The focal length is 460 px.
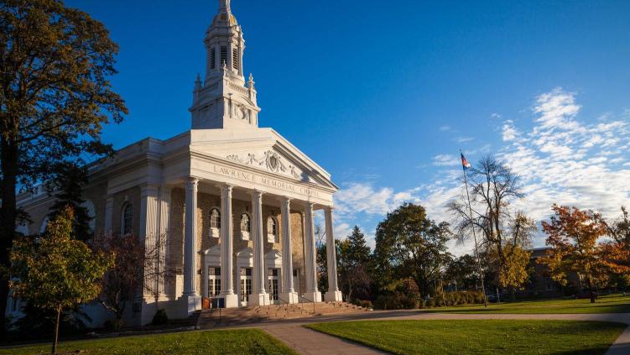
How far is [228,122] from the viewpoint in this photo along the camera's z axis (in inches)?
1358

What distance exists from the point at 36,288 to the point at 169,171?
14.1 m

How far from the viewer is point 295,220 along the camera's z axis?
36837 millimetres

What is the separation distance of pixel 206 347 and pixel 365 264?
36579mm

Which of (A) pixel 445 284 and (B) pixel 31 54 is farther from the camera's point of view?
(A) pixel 445 284

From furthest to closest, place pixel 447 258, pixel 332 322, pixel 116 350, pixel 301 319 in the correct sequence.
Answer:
1. pixel 447 258
2. pixel 301 319
3. pixel 332 322
4. pixel 116 350

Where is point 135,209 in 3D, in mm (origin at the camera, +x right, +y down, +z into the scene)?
(-10482, 1860, 26790)

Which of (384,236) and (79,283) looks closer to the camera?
(79,283)

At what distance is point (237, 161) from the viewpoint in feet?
94.0

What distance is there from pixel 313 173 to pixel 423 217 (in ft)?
47.1

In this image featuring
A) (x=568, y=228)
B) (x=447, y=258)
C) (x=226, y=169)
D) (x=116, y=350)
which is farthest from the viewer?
(x=447, y=258)

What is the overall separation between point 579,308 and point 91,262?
22.9m

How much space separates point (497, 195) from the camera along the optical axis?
122ft

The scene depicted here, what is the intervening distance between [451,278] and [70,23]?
4019 centimetres

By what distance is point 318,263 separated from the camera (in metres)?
51.5

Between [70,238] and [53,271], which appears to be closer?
[53,271]

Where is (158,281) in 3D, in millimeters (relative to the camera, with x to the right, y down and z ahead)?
(-8100, 5372, 23708)

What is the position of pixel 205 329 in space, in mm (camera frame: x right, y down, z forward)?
(-4841, 6692, 20220)

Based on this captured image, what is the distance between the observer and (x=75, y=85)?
21.7 meters

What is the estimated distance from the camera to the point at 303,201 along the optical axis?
112 ft

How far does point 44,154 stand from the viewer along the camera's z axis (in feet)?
75.1

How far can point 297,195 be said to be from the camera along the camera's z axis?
3313cm

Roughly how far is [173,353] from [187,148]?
51.4ft
